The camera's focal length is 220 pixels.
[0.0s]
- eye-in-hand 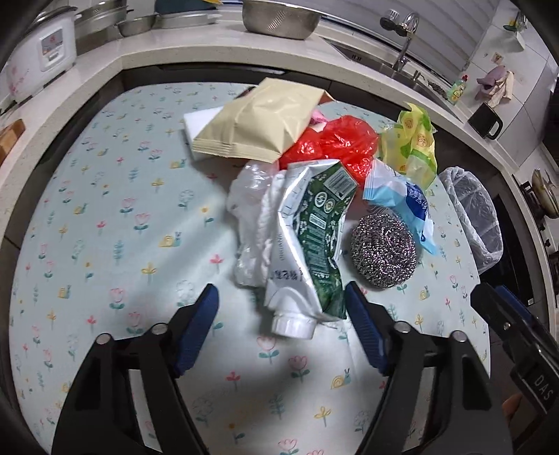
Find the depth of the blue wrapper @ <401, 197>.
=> 195 mm.
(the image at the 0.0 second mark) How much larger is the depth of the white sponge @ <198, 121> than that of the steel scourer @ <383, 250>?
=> 46 mm.
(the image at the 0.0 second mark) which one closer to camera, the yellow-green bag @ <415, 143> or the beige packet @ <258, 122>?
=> The beige packet.
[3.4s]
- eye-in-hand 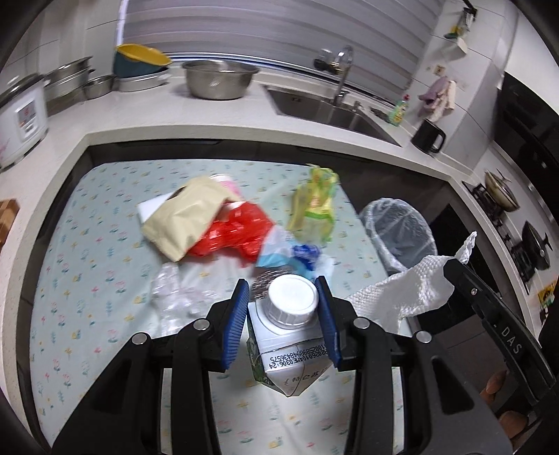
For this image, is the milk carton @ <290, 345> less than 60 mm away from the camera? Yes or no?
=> No.
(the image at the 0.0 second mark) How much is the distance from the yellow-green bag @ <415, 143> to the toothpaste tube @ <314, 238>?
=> 198 mm.
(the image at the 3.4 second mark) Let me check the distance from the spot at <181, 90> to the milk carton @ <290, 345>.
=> 844 mm.
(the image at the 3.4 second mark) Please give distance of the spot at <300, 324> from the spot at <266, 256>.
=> 200 mm.
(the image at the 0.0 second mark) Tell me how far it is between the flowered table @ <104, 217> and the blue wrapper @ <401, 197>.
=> 311 mm.
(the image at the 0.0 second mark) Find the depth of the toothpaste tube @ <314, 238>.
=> 153 mm.
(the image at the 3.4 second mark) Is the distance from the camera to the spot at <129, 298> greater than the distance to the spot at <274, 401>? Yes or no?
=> Yes.
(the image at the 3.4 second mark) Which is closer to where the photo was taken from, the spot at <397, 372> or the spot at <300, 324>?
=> The spot at <300, 324>.
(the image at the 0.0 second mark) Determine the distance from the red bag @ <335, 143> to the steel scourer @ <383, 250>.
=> 112 mm.
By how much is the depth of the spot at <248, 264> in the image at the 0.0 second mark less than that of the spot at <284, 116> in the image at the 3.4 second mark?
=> 454 mm.
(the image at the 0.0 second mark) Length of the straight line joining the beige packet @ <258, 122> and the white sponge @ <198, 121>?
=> 107 mm.
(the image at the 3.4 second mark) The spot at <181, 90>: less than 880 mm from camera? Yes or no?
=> Yes.
